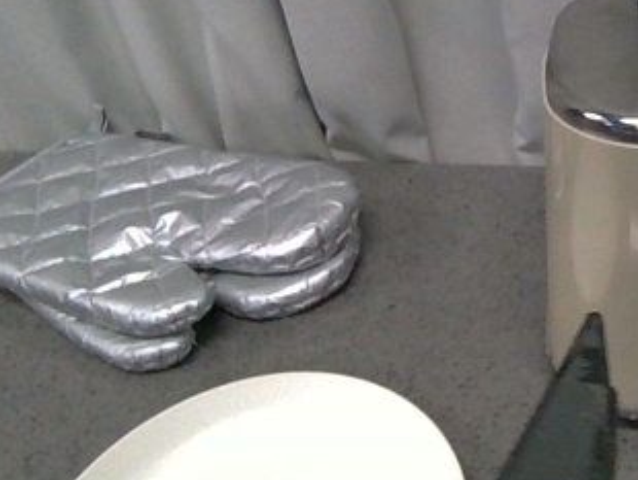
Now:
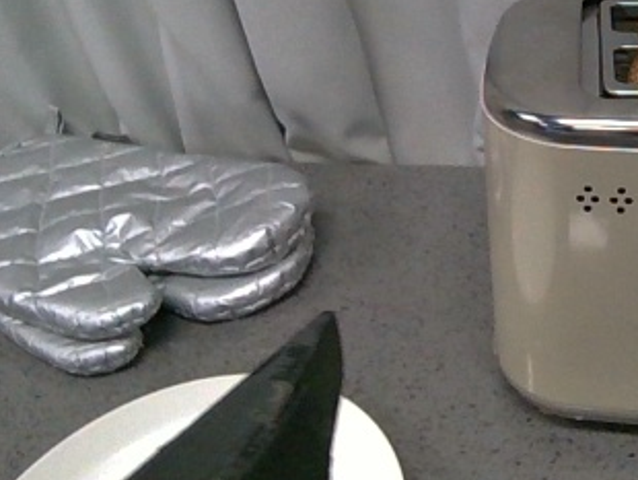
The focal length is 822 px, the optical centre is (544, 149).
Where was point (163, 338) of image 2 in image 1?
[213, 335]
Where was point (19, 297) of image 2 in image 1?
[74, 294]
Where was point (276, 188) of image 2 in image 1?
[324, 187]
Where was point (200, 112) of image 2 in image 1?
[242, 110]
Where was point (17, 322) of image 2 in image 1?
[71, 318]
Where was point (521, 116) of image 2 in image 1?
[586, 115]
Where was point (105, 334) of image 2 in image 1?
[160, 331]
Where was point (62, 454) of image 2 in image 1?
[122, 450]
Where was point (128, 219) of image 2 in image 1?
[177, 217]
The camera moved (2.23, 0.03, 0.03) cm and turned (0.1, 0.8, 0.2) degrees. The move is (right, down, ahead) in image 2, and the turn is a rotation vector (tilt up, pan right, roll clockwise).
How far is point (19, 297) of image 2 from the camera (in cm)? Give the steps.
Same point in image 1: (74, 294)
Lens distortion: too large to triangulate
Depth ≈ 45.3 cm
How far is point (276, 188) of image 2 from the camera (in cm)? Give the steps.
Same point in image 1: (324, 187)
Lens distortion: small
Without the rotation = (324, 187) rotated by (-0.1, -0.8, -0.2) degrees = (312, 189)
Disparity in x = 312 - 276 = 36 px
Pixels from centre = 312 - 544 = -232 px
Depth = (focal length × move right - pixels from centre × move ahead) / disparity = (822 × 2.23 - (-232) × 0.03) / 36 = (1833.06 - (-6.96)) / 36 = 1840.02 / 36 = 51.1 cm
